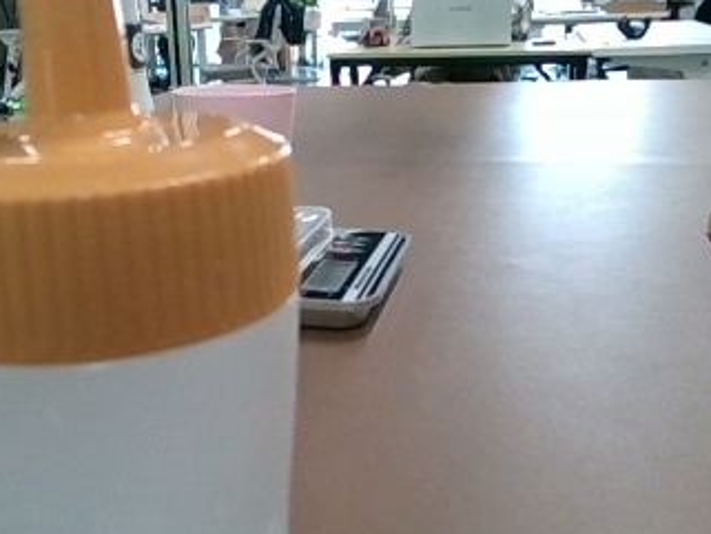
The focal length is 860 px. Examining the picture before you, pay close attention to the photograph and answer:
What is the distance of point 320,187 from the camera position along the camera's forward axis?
82.5 cm

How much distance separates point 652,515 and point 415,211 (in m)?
0.440

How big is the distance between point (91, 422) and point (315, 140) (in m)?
1.014

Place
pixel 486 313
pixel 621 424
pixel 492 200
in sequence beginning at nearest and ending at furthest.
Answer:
pixel 621 424, pixel 486 313, pixel 492 200

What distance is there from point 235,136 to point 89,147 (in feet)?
0.059

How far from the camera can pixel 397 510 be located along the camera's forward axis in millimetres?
307

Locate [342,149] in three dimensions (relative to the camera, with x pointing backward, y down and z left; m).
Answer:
(-1.011, -0.137, 0.017)

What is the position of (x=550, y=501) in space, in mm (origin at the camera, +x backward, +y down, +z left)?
(-313, 84, -69)

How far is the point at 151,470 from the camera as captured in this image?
9.3cm

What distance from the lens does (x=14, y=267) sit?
84 mm

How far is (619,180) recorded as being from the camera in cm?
83.1

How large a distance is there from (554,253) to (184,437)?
535 millimetres

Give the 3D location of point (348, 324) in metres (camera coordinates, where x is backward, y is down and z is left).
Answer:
(-0.470, 0.032, 0.004)

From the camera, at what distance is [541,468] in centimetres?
33.5

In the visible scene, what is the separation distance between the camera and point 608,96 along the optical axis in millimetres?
1424

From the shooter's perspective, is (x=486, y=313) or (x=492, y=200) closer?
(x=486, y=313)

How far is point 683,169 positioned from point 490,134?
290mm

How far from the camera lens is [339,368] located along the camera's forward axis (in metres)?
0.423

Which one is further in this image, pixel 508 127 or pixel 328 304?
pixel 508 127

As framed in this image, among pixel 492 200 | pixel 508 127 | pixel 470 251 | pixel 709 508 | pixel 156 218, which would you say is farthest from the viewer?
pixel 508 127

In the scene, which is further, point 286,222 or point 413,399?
point 413,399

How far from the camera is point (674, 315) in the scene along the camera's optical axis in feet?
1.612

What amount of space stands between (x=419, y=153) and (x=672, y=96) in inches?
25.43
